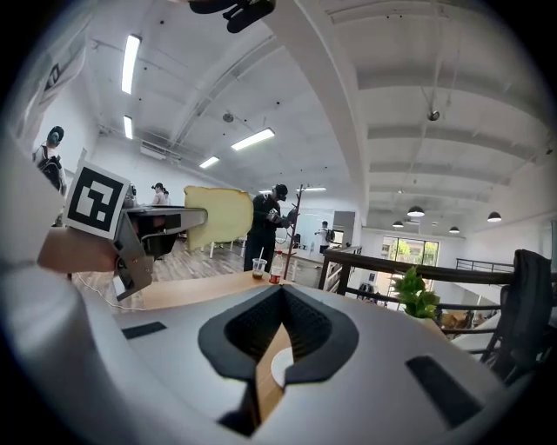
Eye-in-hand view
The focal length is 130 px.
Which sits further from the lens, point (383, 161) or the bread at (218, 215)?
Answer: point (383, 161)
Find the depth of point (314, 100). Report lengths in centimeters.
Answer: 205.4 cm
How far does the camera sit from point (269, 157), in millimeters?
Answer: 4605 mm
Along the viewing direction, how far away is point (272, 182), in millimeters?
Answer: 6841 mm
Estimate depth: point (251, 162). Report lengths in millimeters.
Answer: 5150 mm
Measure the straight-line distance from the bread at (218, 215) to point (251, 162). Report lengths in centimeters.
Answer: 559.1 cm
